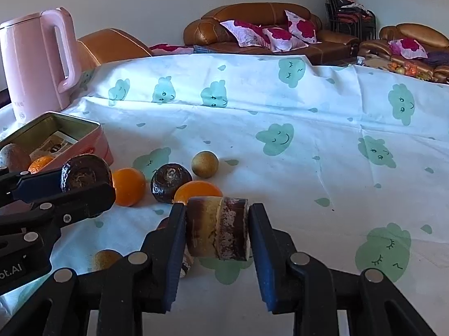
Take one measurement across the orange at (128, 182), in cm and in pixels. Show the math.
Real size ≈ 3.4 cm
Edges: (127, 167), (132, 205)
Size in pixels = √((132 − 127)² + (205 − 167)²) = 38 px
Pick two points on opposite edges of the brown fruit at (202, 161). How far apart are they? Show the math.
Real size ≈ 2.6 cm
Edges: (195, 155), (214, 173)
Size in pixels = √((214 − 195)² + (173 − 155)²) = 26 px
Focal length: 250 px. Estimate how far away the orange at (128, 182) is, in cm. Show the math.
Distance from the camera = focal length × real size ÷ size in pixels = 250 × 3.4 ÷ 38 = 22.4 cm
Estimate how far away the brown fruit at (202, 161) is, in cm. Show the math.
Distance from the camera = focal length × real size ÷ size in pixels = 250 × 2.6 ÷ 26 = 25.0 cm
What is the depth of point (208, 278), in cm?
15.4
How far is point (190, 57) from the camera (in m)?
0.419
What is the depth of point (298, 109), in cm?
33.5
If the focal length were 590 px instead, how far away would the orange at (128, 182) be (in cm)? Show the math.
Distance from the camera = focal length × real size ÷ size in pixels = 590 × 3.4 ÷ 38 = 52.8 cm
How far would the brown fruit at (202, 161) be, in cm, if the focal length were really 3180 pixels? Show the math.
Distance from the camera = focal length × real size ÷ size in pixels = 3180 × 2.6 ÷ 26 = 318.0 cm
